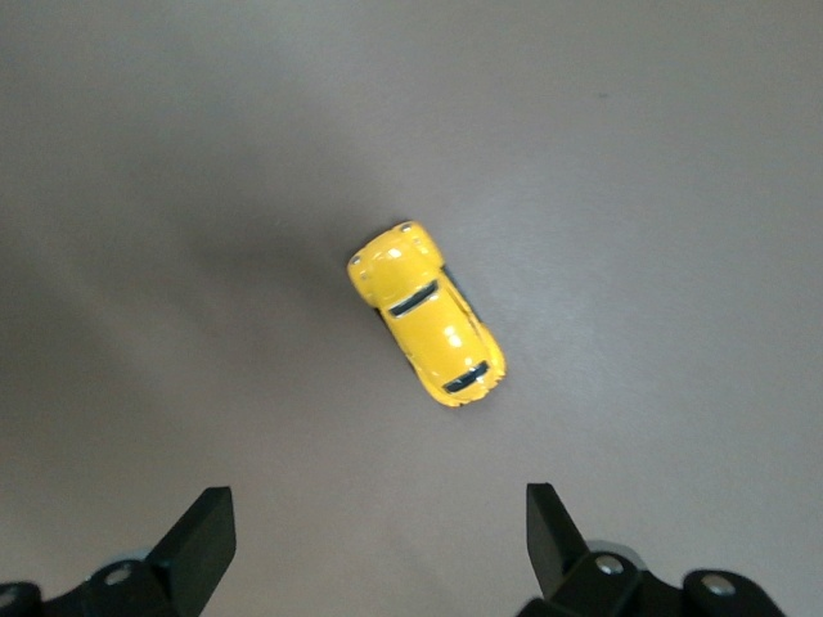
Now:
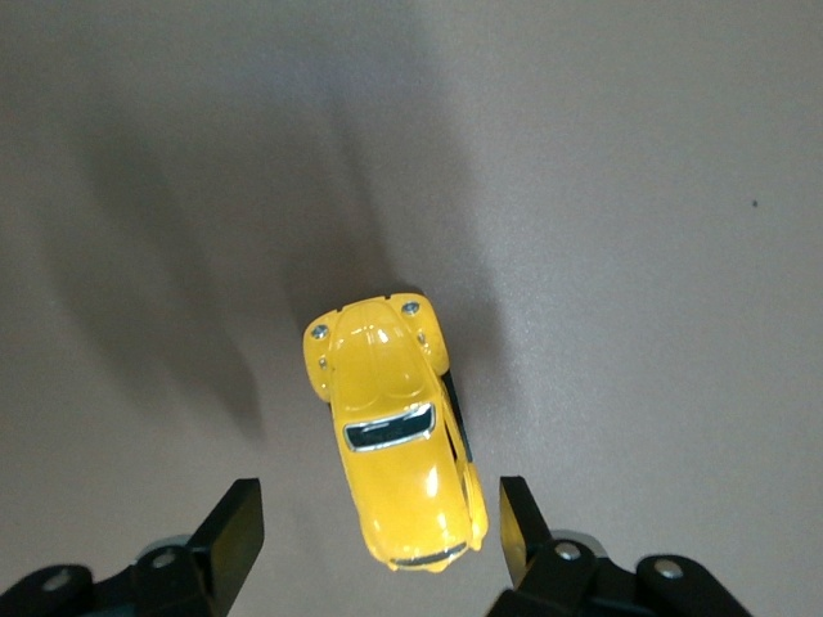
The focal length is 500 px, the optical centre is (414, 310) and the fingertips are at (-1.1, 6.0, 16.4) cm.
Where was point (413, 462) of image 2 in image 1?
[433, 314]
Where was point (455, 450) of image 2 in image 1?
[461, 305]
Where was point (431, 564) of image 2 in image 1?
[471, 387]
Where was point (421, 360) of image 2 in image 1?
[423, 257]
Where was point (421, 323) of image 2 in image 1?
[415, 236]
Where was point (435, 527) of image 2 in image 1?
[461, 353]
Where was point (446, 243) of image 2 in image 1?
[414, 181]
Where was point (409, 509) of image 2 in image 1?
[441, 345]
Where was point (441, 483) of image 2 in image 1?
[456, 324]
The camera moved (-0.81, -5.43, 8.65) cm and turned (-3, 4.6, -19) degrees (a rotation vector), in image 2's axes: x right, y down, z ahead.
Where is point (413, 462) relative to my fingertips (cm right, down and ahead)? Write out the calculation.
Match in image 1: (433, 314)
Lens distortion: small
With the camera's turn undone = (433, 314) rotated by (3, -4.6, 19) degrees = (396, 288)
Parallax in y = 288 - 462 = -174 px
Pixels from centre = 288 - 310 = -22 px
Depth = (focal length · move down - pixels from centre · move ahead) / parallax = (500 · (-5.43) - (-22) · 8.65) / (-174) = (-2715 - (-190.3)) / (-174) = -2524.7 / (-174) = 14.5 cm
Right of the camera = (x - centre x) · depth / focal length = (413 - 414) · 14.5 / 500 = 0.0 cm
Down from the camera = (y - centre y) · depth / focal length = (462 - 310) · 14.5 / 500 = 4.4 cm
From the fingertips = (right, down, depth) - fingertips = (0.0, 4.4, 14.5) - (-1.1, 6.0, 16.4) = (1.1, -1.6, -1.9) cm
Between the fingers? maybe
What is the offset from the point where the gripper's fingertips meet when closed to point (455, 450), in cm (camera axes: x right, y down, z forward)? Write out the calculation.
Match in image 1: (461, 305)
Lens distortion: small
With the camera's turn undone = (461, 305) rotated by (3, -4.6, 19) degrees = (425, 288)
Parallax in y = 288 - 450 = -162 px
Pixels from centre = 288 - 310 = -22 px
Depth = (focal length · move down - pixels from centre · move ahead) / parallax = (500 · (-5.43) - (-22) · 8.65) / (-162) = (-2715 - (-190.3)) / (-162) = -2524.7 / (-162) = 15.6 cm
Right of the camera = (x - centre x) · depth / focal length = (455 - 414) · 15.6 / 500 = 1.3 cm
Down from the camera = (y - centre y) · depth / focal length = (450 - 310) · 15.6 / 500 = 4.4 cm
From the fingertips = (right, down, depth) - fingertips = (1.3, 4.4, 15.6) - (-1.1, 6.0, 16.4) = (2.4, -1.6, -0.8) cm
Between the fingers? maybe
